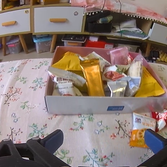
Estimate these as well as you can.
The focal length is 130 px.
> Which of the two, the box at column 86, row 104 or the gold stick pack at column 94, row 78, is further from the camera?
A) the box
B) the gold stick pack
B) the gold stick pack
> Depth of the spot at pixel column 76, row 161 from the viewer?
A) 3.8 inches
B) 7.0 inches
B) 7.0 inches
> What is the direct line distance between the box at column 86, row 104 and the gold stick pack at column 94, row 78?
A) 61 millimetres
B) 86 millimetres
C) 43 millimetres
A) 61 millimetres
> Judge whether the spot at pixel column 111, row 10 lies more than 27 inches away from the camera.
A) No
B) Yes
B) Yes
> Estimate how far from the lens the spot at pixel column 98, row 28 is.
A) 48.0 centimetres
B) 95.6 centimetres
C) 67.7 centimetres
B) 95.6 centimetres
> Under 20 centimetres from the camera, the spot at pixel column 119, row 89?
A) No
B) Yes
A) No
